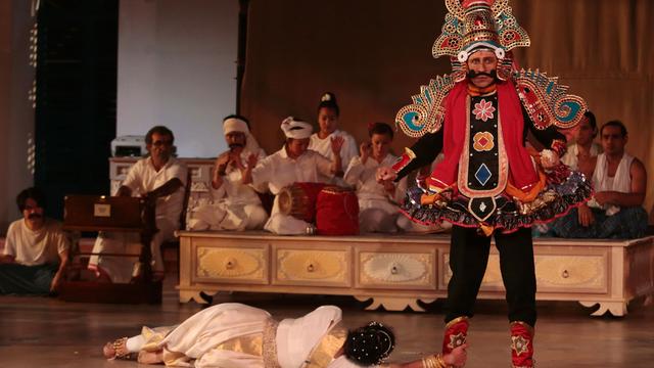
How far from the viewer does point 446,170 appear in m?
8.82

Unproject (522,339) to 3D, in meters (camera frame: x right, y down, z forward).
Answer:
(0.78, 0.62, 8.60)

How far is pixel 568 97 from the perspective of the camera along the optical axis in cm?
903

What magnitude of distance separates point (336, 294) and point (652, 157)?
408 centimetres

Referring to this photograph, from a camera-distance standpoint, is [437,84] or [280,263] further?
[280,263]

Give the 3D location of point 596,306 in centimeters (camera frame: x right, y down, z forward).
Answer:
(171, 78, 1379)

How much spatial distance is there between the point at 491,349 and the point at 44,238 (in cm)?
527

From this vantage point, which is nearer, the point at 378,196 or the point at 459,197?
the point at 459,197

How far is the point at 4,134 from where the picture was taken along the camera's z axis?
63.3ft

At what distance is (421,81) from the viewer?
59.5 ft

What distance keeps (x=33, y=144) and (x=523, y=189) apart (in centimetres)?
1252

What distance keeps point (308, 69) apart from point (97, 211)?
4.72m

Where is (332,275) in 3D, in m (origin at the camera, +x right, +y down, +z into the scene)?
(0.03, 0.56, 13.29)

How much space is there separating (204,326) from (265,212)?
5.34 meters

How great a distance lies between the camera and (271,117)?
18413mm

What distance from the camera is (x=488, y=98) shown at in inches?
348

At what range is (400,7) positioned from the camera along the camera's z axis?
18.1 m

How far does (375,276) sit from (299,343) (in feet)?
15.3

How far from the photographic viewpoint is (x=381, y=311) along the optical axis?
1336cm

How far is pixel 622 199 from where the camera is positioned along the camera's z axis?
44.1 ft

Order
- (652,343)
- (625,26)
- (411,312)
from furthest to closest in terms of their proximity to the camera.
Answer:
(625,26) > (411,312) > (652,343)

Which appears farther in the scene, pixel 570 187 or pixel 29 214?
pixel 29 214

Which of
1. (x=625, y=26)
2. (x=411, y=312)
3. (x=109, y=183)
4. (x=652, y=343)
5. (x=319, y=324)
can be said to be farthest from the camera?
(x=109, y=183)
